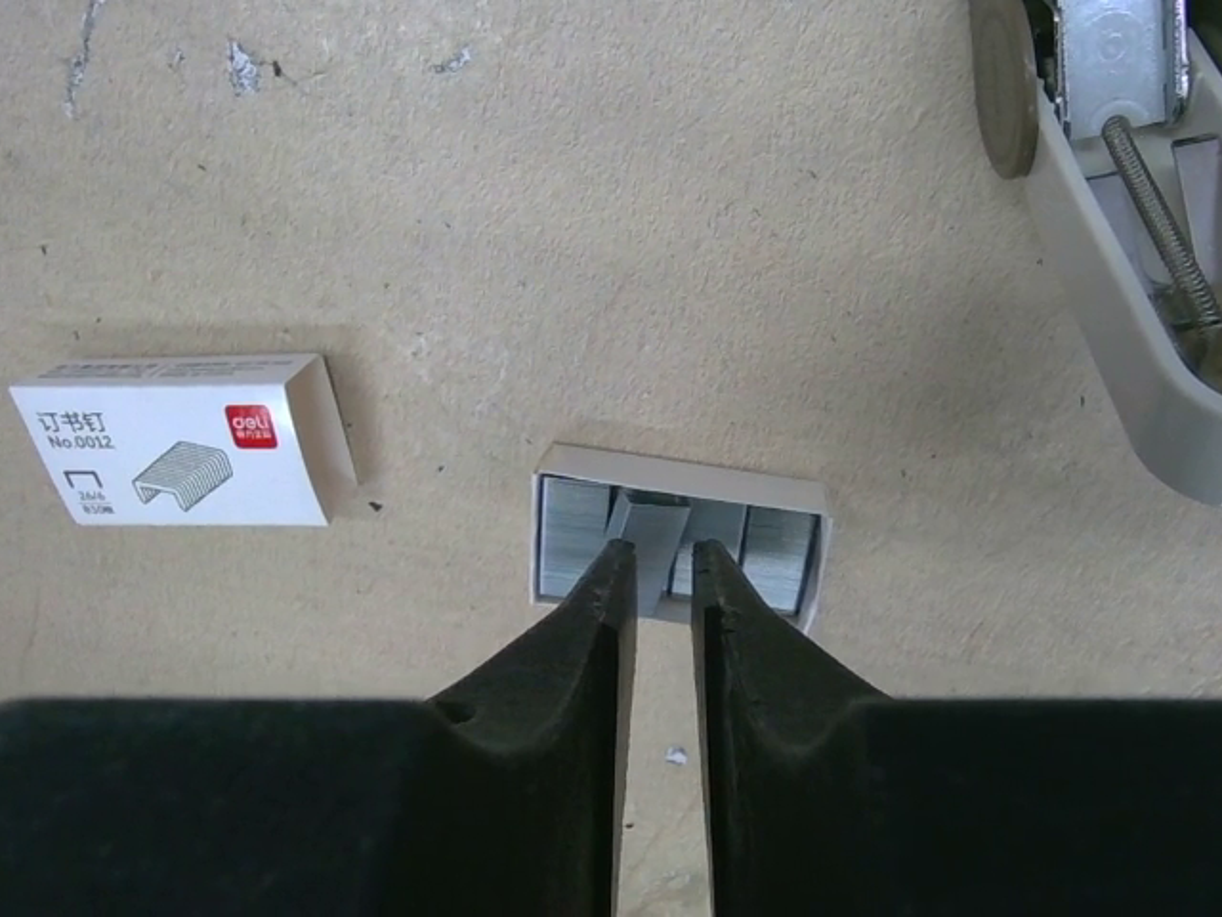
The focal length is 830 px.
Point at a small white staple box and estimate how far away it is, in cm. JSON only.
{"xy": [188, 440], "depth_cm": 15.1}
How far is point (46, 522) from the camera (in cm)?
18.4
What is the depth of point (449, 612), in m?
0.18
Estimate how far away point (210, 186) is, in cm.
14.7
